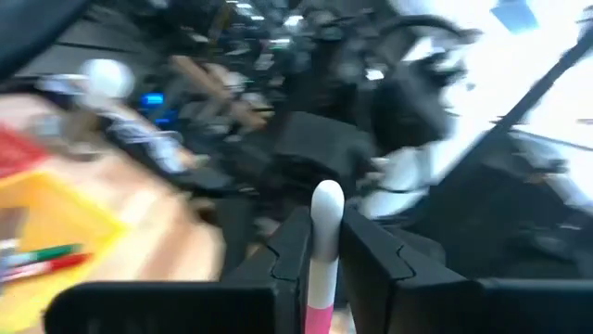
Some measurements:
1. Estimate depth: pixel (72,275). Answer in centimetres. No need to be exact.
31
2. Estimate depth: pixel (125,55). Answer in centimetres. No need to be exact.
365
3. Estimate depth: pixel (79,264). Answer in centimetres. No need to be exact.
32
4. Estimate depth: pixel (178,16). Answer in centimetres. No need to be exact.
365
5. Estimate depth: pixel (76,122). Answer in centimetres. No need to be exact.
45
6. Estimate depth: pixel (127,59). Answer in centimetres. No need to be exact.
347
